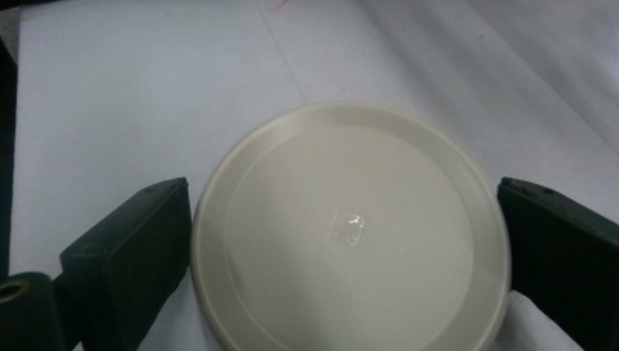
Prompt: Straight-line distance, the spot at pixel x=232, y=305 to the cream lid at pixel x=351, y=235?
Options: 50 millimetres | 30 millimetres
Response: 30 millimetres

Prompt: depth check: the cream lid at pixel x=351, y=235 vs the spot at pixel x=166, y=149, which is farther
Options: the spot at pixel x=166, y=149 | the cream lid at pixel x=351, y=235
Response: the spot at pixel x=166, y=149

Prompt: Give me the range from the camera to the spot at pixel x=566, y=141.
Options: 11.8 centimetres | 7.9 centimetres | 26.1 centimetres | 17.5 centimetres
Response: 11.8 centimetres

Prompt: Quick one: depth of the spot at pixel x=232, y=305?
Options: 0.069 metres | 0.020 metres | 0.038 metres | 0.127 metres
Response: 0.069 metres

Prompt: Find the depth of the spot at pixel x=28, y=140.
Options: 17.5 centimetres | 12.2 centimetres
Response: 12.2 centimetres

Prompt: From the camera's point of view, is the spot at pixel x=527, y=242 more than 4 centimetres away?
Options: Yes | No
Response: Yes

